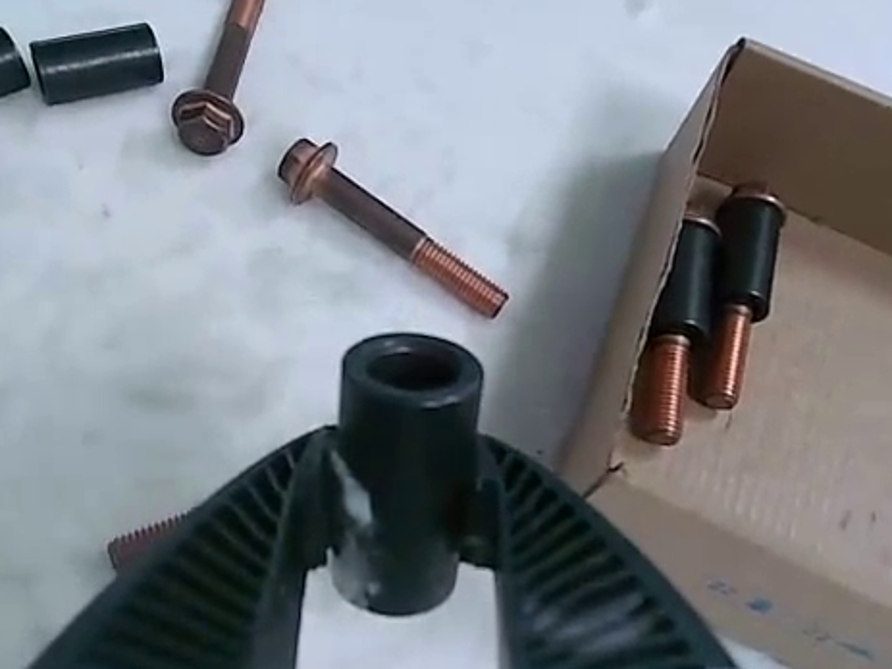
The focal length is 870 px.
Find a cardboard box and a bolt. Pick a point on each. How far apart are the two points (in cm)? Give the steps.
Cardboard box: pixel (844, 523), depth ≈ 23.7 cm
Bolt: pixel (305, 168), depth ≈ 24.4 cm
Offset in the image plane ≈ 17.7 cm
Depth offset = 24.4 − 23.7 = 0.7 cm
Total distance = √(offset in the image plane² + depth offset²) = √(17.7² + 0.7²) = 17.7 cm
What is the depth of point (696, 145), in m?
0.236
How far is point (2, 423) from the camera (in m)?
0.208
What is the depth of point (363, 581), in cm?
13.0
